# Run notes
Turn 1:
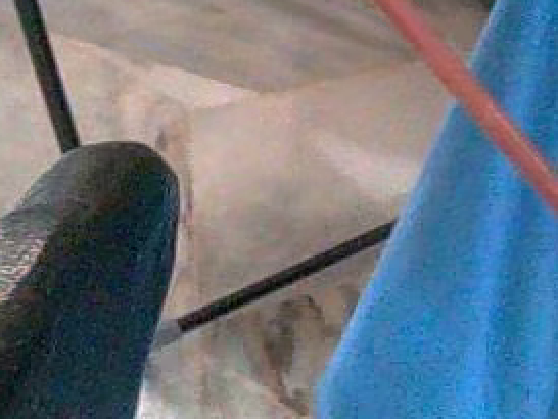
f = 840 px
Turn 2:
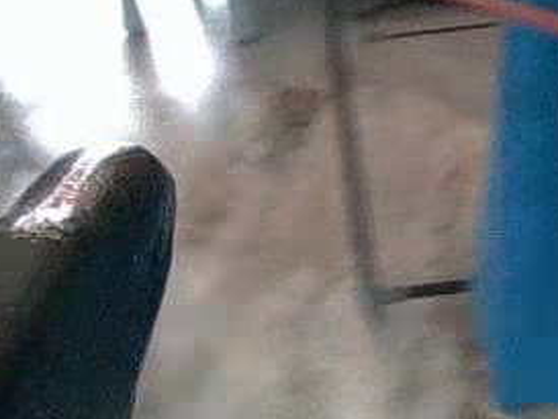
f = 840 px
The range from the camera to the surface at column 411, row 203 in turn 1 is 0.503 m.
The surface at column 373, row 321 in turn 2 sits 1.103 m from the camera.
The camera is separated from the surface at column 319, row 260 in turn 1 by 0.921 m.
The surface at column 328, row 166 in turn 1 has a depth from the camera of 1.043 m.
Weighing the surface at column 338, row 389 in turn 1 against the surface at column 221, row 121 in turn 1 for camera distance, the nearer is the surface at column 338, row 389 in turn 1.
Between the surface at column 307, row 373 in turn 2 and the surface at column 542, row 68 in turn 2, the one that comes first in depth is the surface at column 542, row 68 in turn 2.
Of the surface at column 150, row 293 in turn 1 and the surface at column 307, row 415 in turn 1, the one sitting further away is the surface at column 307, row 415 in turn 1.
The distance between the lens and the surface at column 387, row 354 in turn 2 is 1.061 m.
